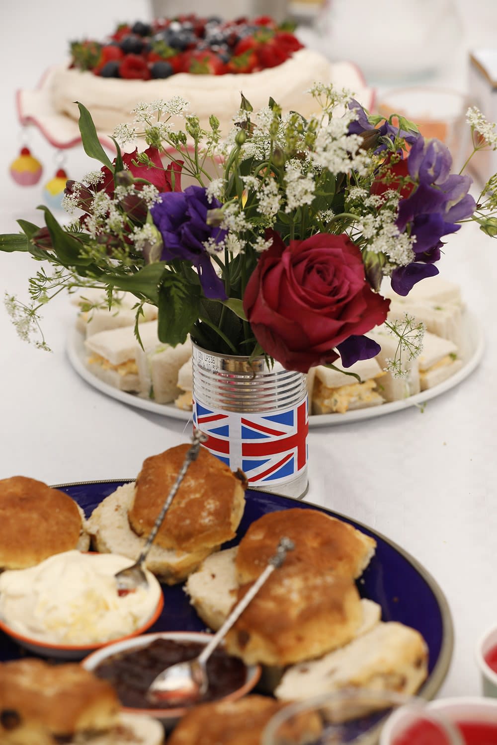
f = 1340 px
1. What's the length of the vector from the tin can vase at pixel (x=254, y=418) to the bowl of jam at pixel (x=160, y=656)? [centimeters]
20
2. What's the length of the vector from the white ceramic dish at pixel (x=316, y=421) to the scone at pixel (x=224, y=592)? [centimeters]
27
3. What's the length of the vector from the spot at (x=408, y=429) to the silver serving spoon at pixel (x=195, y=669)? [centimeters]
38
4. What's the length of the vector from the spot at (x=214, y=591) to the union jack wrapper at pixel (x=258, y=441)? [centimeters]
13
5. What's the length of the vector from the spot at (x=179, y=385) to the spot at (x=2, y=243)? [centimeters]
23
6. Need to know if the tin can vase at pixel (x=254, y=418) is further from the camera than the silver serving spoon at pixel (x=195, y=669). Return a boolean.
true
